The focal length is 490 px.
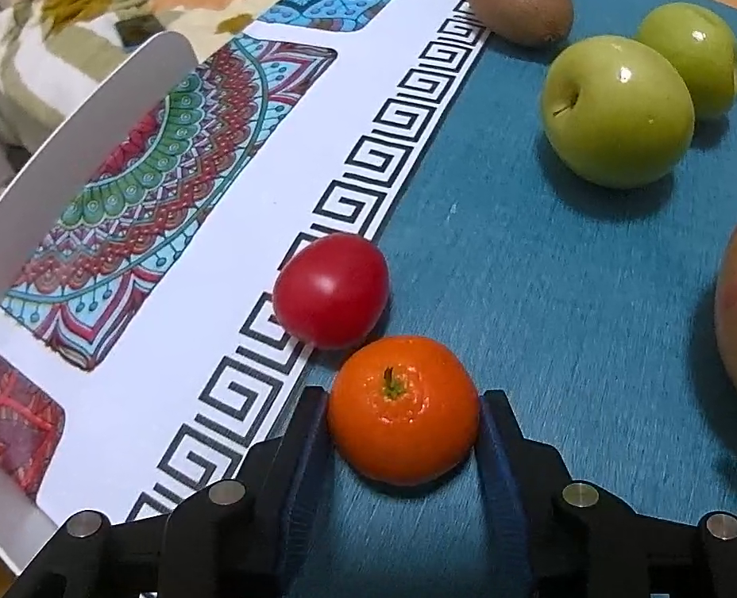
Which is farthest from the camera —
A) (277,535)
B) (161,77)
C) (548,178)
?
(161,77)

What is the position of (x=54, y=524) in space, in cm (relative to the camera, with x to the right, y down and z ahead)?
(-10.3, 7.4, 12.2)

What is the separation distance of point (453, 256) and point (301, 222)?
0.054 metres

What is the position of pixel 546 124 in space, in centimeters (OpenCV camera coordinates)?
(6.1, -6.0, 15.2)

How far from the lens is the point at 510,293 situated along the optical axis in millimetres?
146

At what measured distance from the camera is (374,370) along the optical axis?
0.109 meters

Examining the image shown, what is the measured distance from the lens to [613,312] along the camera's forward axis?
0.138 m

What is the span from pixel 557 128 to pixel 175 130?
0.538 feet

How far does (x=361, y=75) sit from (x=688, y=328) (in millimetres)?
171

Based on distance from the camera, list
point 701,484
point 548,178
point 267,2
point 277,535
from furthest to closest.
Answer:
point 267,2, point 548,178, point 701,484, point 277,535

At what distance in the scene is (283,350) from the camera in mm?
147

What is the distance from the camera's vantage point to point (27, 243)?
16.3 centimetres

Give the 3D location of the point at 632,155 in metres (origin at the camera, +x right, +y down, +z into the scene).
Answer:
(0.082, -0.045, 0.132)

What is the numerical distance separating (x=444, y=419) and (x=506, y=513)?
0.027 m

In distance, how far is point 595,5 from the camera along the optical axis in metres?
0.227

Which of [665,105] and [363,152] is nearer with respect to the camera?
[665,105]

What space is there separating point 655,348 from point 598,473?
43 millimetres

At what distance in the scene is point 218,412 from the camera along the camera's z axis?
138 mm

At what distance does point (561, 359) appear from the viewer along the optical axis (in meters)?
0.134

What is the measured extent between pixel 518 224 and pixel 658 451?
8.7 centimetres

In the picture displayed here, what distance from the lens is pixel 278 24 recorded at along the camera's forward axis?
23.7 cm

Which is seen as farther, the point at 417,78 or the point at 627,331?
the point at 417,78

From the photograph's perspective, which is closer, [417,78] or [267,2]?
[417,78]
